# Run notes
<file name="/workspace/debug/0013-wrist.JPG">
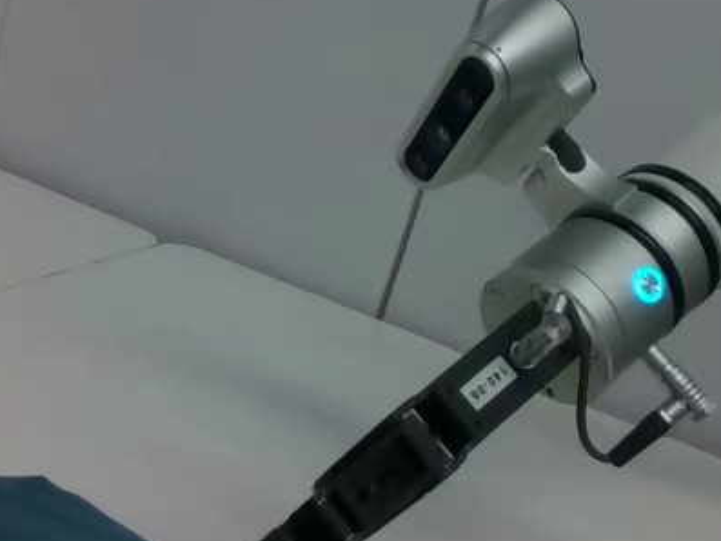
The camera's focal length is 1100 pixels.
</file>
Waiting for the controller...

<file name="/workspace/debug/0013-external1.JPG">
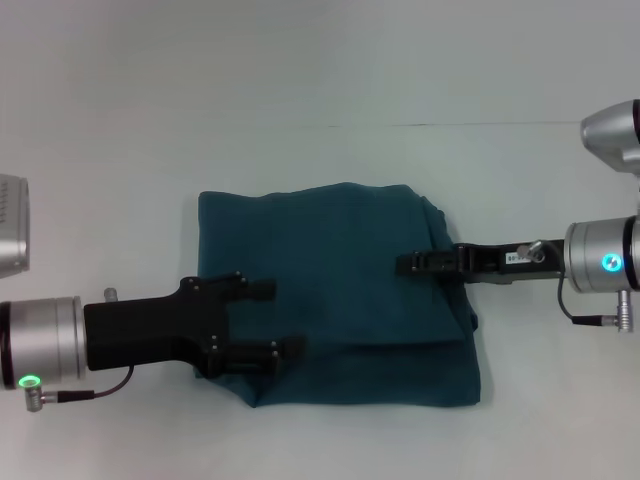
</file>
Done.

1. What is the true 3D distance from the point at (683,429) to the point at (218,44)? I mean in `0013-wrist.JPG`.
45.5 cm
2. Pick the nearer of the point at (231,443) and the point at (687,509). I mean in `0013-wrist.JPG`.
The point at (231,443)
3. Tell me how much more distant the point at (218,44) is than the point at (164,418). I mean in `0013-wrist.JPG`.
29.6 cm
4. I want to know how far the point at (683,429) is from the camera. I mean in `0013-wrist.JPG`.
81.8 cm
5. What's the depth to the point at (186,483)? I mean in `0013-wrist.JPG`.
51.4 cm
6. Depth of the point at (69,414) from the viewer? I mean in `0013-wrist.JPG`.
54.2 cm
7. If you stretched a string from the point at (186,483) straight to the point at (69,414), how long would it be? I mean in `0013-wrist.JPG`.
7.4 cm
